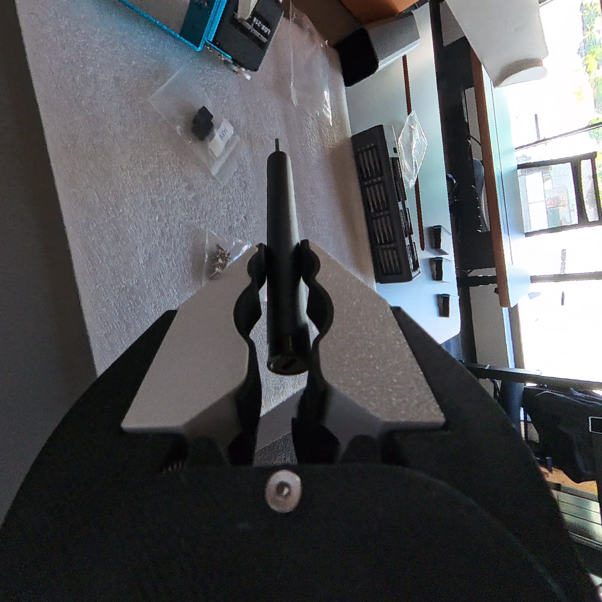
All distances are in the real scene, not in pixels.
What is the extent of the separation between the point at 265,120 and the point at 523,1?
385 millimetres

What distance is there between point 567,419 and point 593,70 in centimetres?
279.4

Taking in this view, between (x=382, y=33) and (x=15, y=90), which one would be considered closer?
(x=15, y=90)

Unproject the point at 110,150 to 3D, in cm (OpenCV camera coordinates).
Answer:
(-9.8, -7.8, 14.9)

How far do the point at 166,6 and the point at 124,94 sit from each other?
7.2 cm

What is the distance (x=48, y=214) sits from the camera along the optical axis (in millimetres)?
132

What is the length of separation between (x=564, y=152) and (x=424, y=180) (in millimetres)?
3234

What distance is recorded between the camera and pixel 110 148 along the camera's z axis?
149mm

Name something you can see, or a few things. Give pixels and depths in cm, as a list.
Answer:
- black precision screwdriver (281, 223): 14.9 cm
- bit case (384, 207): 33.6 cm

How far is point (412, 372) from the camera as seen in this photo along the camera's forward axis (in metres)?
0.08

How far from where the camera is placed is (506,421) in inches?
2.71

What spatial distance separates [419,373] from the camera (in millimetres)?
77

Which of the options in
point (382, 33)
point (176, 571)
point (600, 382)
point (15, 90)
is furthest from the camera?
point (600, 382)

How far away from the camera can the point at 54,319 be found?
0.14 meters

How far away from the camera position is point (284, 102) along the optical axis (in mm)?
249

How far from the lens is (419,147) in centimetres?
46.6

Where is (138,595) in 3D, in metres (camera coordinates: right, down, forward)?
(-0.021, 0.037, 0.043)
